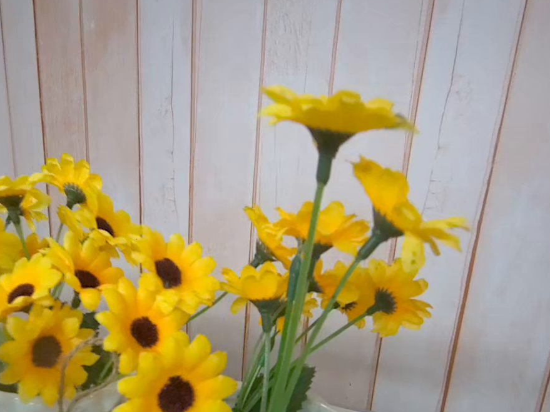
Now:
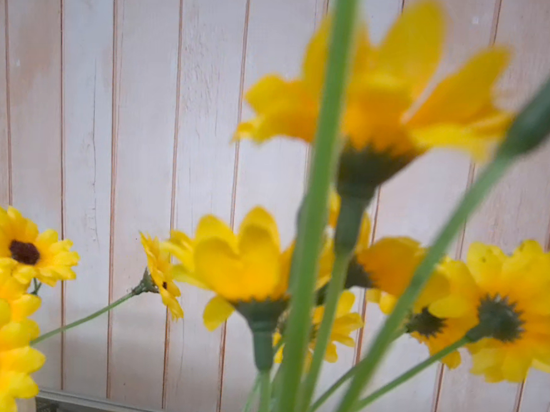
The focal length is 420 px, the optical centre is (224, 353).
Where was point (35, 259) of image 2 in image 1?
[176, 280]
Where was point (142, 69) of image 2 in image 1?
[223, 22]
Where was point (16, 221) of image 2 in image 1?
[153, 236]
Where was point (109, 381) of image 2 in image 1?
hidden
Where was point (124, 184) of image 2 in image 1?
[204, 151]
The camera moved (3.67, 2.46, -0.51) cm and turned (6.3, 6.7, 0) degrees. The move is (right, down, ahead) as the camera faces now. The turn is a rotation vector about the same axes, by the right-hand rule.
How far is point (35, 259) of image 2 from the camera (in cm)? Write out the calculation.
Same point in image 1: (176, 280)
Lens distortion: small, but non-square pixels can throw off triangulation
Depth ~ 16.5 cm
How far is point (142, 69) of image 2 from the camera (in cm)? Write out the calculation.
Same point in image 1: (223, 22)
Lens distortion: small, but non-square pixels can throw off triangulation
Depth ~ 44.2 cm
